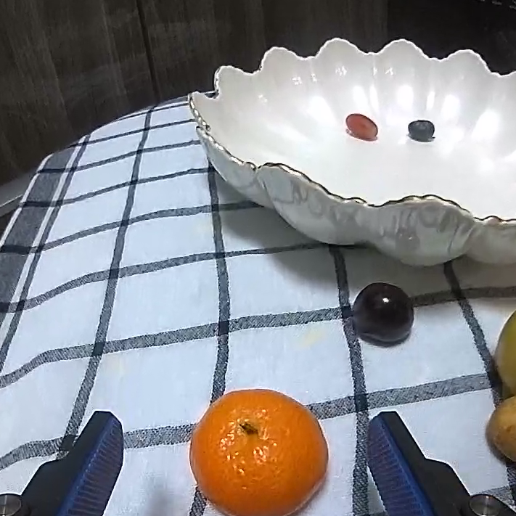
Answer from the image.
Tap the orange mandarin near x=259, y=452 on its side nearest the blueberry. Does it scoot right or left as the camera sees it?
Answer:
left
Advising a photographer using on-camera flash on two matching objects: which risks being overexposed, the orange mandarin near x=259, y=452 or the red grape near x=363, y=125?
Answer:
the orange mandarin
Suppose the blueberry and the orange mandarin near x=259, y=452 were shifted, keeping their distances from the camera, so it looked straight through both. Which would be in front, the blueberry or the orange mandarin near x=259, y=452?
Answer:
the orange mandarin
Is the list [the orange mandarin near x=259, y=452, the blueberry] already sorted by image x from smallest to largest, with x growing rightward?
Answer:
yes
Mirror this picture across its vertical midline: is the checked cloth near x=142, y=318 now right or left of centre?
Answer:
right
Trimming the picture strip by strip from its bottom, does the orange mandarin near x=259, y=452 survive longer than the red grape near x=363, y=125?
Answer:
no
